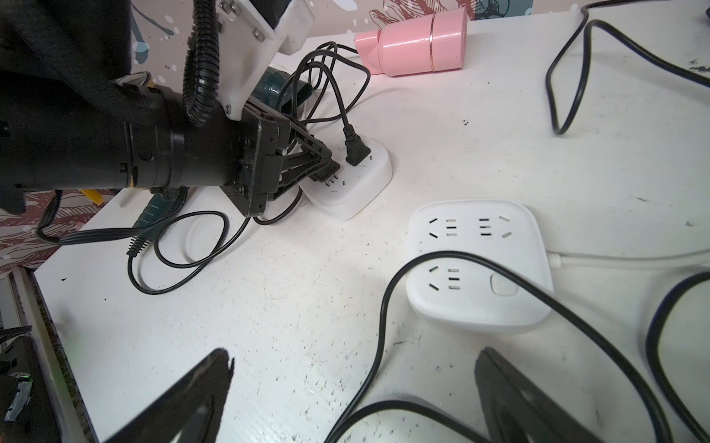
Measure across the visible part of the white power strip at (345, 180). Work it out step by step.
Real span ≈ 9.8 cm
Edges: (318, 208), (381, 146)
Span in pixels = sqrt((381 - 318)^2 + (208 - 146)^2) = 88 px
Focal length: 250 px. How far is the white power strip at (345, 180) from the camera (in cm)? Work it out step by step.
Depth = focal length * real span / span in pixels = 250 * 9.8 / 88 = 27.8 cm
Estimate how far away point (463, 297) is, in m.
0.175
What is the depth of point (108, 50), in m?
0.107
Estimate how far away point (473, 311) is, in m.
0.169
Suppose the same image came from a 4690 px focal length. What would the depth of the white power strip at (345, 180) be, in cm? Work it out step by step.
Depth = focal length * real span / span in pixels = 4690 * 9.8 / 88 = 522.3 cm
